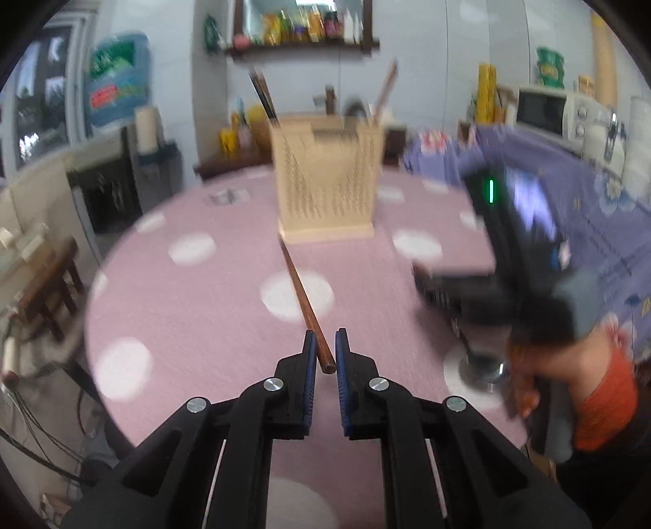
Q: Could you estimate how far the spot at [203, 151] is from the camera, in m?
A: Around 0.883 meters.
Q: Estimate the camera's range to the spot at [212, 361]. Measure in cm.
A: 18.6 centimeters.
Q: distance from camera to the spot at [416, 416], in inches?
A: I'd say 2.4 inches.
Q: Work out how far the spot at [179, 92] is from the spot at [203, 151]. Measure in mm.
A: My estimate is 301 millimeters.
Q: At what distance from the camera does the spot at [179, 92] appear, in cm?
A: I'd say 66.3 centimeters.
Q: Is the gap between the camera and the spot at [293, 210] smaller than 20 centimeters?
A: No
